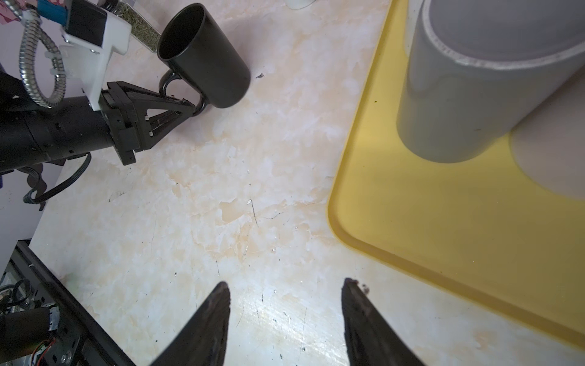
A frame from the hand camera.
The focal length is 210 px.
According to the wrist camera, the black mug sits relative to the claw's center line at 92 millimetres up.
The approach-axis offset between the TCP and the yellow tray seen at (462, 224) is 71 millimetres.
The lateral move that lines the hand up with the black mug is 97 millimetres to the left.
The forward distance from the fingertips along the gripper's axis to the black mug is 222 millimetres.
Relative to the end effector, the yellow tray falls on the right.
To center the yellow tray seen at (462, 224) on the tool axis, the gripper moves 149 millimetres to the right and 24 millimetres down.
